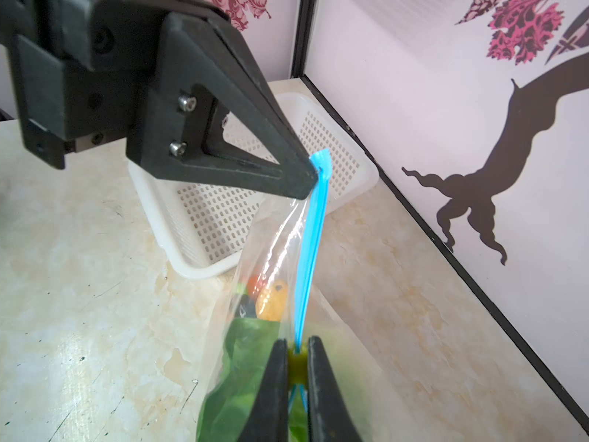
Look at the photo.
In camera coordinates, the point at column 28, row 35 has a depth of 7.1 centimeters.
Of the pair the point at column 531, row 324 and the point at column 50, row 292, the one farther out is the point at column 531, row 324.
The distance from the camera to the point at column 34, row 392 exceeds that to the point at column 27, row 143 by 21.0 centimeters.
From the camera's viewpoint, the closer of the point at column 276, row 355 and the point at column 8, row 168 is the point at column 276, row 355.
